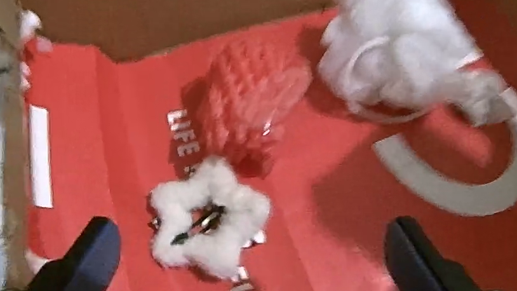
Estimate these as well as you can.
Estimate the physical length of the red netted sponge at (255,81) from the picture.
around 6.4 cm
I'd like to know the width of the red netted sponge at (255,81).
It's about 4.4 cm across.
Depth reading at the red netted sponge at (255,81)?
Approximately 19.1 cm.
